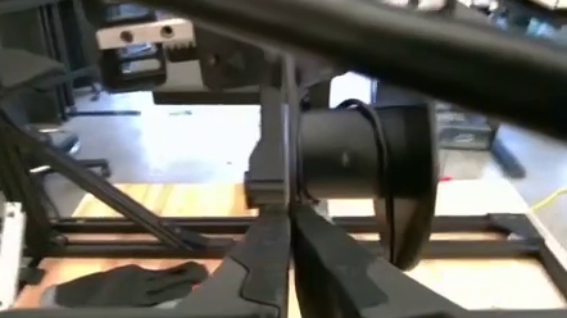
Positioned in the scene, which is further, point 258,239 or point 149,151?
point 149,151

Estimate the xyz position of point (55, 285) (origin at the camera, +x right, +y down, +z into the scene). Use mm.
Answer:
(-294, 163, 513)

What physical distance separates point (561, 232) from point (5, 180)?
197.7cm

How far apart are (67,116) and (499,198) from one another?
2656 mm

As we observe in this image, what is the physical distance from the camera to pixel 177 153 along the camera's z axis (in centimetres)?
228.1

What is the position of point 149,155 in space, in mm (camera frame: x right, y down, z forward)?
(-748, -18, 2255)

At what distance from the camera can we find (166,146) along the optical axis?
2.333 metres

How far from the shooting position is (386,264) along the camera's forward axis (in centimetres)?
7.3

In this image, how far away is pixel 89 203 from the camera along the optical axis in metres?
0.708

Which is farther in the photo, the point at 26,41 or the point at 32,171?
the point at 26,41

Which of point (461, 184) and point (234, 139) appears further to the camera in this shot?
point (234, 139)

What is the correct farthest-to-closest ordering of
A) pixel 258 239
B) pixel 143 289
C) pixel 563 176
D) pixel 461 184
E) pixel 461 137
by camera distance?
pixel 461 137 > pixel 563 176 > pixel 461 184 > pixel 143 289 > pixel 258 239

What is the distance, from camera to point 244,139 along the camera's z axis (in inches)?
94.68

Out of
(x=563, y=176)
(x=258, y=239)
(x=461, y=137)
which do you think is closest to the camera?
(x=258, y=239)

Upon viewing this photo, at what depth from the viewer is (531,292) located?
0.561 metres

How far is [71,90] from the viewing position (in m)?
2.668

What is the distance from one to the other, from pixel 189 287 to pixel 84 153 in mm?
2036

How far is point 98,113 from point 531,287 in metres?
2.685

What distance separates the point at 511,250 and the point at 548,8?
158.0cm

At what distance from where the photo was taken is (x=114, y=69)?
7.21 inches

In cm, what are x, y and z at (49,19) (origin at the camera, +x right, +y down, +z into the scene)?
(-139.4, -82.9, 233.1)

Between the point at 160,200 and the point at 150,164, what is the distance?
5.035ft

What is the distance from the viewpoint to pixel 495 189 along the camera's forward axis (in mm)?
743
